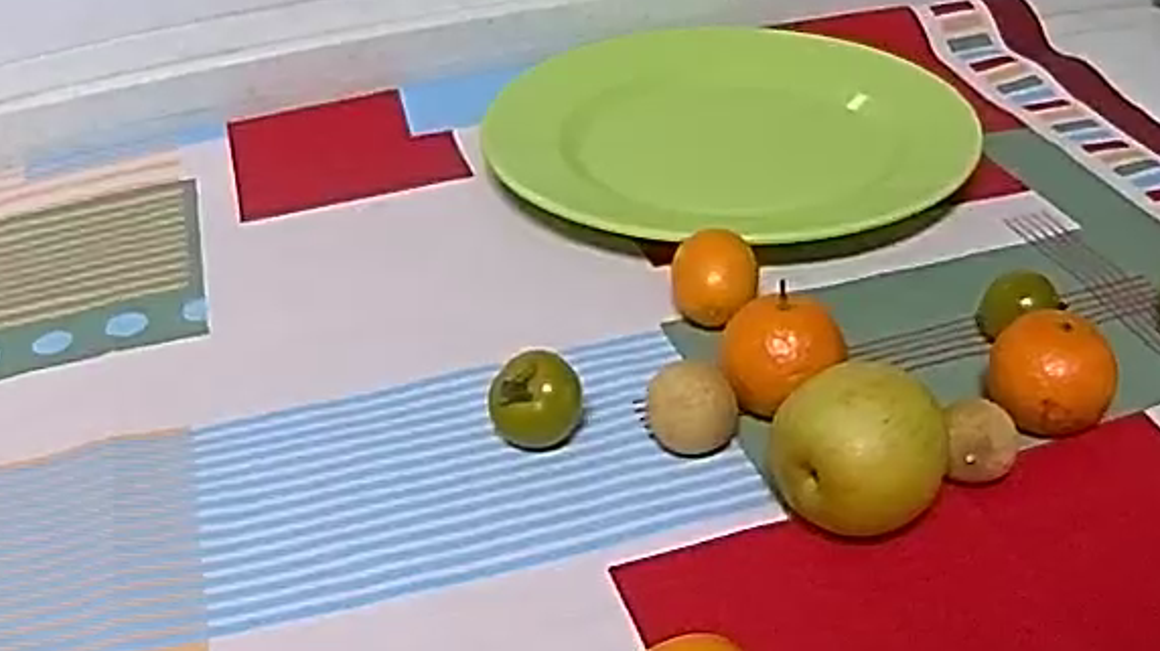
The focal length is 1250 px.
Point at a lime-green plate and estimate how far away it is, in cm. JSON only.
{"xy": [763, 132], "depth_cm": 56.0}
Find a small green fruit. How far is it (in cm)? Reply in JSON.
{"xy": [538, 398], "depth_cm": 37.7}
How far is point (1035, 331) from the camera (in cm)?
37.2
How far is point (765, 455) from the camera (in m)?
0.38
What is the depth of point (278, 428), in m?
0.40
